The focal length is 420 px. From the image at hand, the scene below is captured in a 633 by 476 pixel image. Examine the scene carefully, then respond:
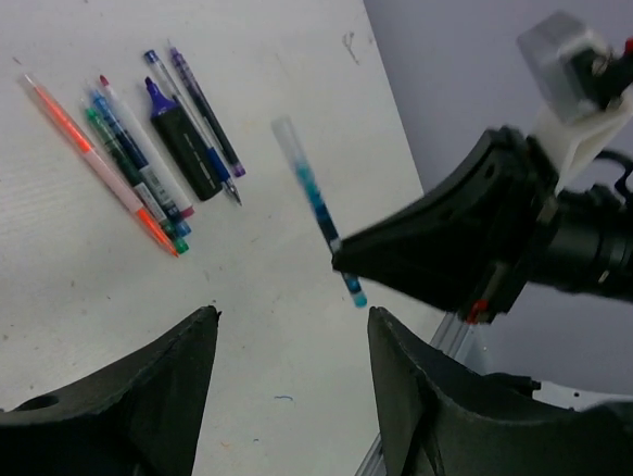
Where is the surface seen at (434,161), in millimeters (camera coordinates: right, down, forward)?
(202, -131, 720)

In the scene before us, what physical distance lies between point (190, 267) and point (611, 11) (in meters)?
0.599

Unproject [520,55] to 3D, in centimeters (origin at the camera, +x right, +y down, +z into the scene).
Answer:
(29.2, -26.0, 59.8)

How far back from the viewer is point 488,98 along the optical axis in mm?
642

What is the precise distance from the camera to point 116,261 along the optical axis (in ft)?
0.924

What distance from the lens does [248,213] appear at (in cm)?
38.3

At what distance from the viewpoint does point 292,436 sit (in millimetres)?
384

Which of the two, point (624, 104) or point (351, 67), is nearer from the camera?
point (624, 104)

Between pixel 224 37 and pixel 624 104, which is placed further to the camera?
pixel 224 37

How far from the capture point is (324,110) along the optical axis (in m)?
0.507

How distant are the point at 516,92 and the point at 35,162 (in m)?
0.615

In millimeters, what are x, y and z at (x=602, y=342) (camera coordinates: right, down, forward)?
(478, 175, 694)

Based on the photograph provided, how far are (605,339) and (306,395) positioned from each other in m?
0.565

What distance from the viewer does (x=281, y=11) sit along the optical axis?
18.53 inches

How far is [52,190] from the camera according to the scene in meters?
0.258

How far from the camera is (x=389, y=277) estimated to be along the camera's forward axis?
0.854 feet

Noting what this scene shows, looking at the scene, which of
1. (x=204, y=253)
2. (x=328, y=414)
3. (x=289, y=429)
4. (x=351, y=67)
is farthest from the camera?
(x=351, y=67)

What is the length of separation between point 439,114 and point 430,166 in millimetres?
88

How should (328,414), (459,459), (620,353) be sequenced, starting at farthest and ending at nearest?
(620,353) > (328,414) > (459,459)

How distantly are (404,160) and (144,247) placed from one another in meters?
0.468

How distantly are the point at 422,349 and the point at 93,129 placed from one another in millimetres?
269

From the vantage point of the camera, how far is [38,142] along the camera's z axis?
0.256m

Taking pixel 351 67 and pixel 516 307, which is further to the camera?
pixel 516 307
